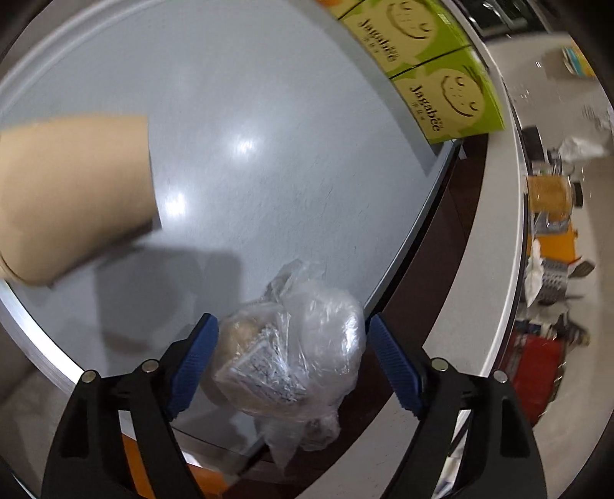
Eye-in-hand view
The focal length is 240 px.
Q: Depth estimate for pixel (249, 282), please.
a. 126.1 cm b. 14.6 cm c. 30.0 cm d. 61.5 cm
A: b. 14.6 cm
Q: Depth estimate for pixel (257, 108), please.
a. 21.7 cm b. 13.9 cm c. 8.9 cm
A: b. 13.9 cm
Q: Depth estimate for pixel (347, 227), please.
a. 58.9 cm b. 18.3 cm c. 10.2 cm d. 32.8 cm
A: b. 18.3 cm
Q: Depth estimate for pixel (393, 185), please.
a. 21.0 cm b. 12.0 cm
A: a. 21.0 cm
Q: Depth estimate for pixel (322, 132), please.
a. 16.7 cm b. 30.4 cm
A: a. 16.7 cm
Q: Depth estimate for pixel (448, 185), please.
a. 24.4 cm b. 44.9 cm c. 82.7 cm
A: a. 24.4 cm
